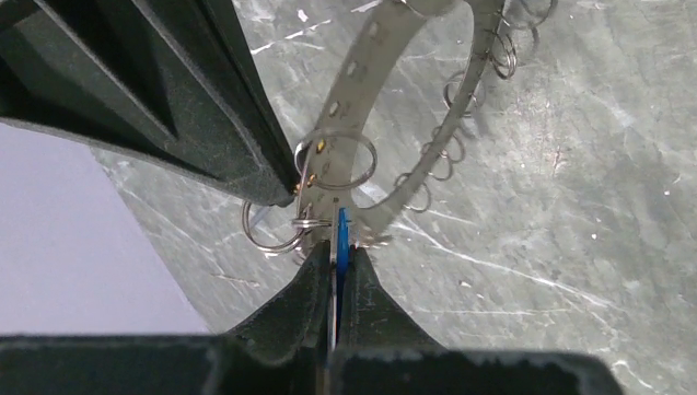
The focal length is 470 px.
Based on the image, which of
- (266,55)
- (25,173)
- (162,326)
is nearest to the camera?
(266,55)

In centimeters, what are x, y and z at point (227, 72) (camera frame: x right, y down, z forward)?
(-3.2, -3.3, 12.7)

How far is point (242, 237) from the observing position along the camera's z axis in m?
0.490

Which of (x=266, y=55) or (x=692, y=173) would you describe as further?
(x=266, y=55)

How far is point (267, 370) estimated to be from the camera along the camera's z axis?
0.041 metres

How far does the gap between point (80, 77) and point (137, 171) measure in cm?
46.4

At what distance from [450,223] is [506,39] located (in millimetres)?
125

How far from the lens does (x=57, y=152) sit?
598mm

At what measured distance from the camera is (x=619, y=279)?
0.824 ft

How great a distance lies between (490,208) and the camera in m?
0.278

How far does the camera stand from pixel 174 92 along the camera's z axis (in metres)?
0.130

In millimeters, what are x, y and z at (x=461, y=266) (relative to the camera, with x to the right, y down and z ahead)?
(77, 47, 320)

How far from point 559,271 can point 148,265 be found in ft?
1.879

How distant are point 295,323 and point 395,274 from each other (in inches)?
11.40

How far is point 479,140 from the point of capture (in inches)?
10.15

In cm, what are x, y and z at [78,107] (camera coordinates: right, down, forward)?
(-7.6, -2.5, 13.5)

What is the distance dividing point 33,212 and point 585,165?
607mm

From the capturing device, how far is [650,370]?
27.1 cm

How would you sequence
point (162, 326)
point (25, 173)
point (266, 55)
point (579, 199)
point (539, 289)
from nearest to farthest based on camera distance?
point (579, 199)
point (539, 289)
point (266, 55)
point (25, 173)
point (162, 326)

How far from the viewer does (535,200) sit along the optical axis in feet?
0.842

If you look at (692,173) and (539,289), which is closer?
(692,173)

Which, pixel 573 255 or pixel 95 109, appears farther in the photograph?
pixel 573 255
